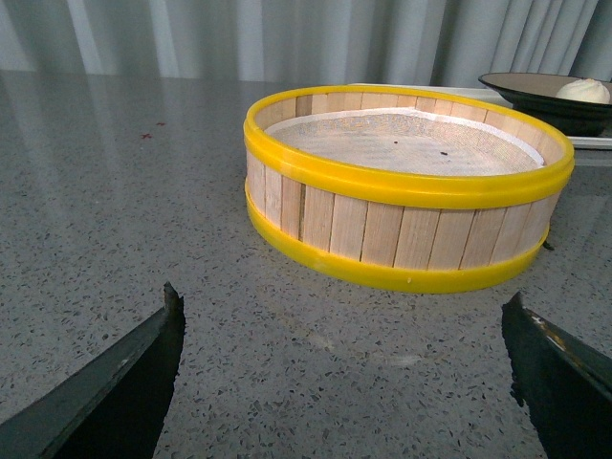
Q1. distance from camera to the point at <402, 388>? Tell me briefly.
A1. About 15.7 cm.

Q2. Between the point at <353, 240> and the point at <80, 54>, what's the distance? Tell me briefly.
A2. About 72.5 cm apart.

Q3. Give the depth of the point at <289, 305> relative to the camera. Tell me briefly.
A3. The camera is 19.6 cm from the point at <289, 305>.

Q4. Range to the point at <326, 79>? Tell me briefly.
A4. Looks like 71.9 cm.

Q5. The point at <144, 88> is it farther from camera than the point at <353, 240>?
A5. Yep.

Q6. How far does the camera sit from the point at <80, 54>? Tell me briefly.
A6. It's roughly 68.1 cm from the lens.

